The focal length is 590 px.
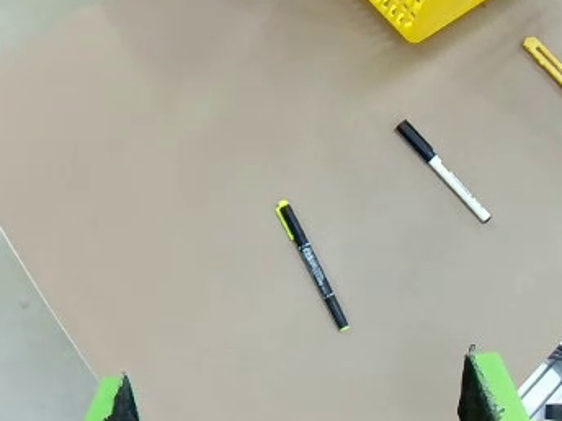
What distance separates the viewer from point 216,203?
1.817 ft

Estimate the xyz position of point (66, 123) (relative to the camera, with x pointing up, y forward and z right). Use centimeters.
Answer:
(8.6, 55.2, -21.1)

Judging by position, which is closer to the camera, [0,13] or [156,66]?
[156,66]

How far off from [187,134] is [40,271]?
193 millimetres

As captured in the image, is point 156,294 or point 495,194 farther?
point 495,194

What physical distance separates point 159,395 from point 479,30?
55.0cm

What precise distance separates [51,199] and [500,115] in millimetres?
493

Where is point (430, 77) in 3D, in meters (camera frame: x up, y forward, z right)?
(0.149, 0.639, 0.169)

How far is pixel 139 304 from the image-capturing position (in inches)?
20.22

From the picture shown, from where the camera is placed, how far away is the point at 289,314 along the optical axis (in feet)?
1.753

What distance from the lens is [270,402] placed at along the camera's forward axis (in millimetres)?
507

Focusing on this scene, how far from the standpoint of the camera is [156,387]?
49.4 cm

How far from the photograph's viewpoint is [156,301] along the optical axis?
1.698 ft

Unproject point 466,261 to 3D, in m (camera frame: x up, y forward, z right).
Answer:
(-0.053, 0.580, 0.188)

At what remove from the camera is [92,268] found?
0.516 meters

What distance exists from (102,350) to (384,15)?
1.510 ft

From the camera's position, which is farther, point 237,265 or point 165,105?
point 165,105

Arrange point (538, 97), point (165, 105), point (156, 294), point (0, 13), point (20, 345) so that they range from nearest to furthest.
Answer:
point (156, 294) → point (165, 105) → point (538, 97) → point (20, 345) → point (0, 13)

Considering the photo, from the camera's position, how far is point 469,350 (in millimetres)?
553

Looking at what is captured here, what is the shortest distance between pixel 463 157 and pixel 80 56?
41.8 centimetres

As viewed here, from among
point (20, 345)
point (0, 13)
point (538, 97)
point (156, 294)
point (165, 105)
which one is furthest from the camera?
point (0, 13)

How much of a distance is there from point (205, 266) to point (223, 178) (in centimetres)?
8.8

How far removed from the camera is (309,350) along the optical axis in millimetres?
527
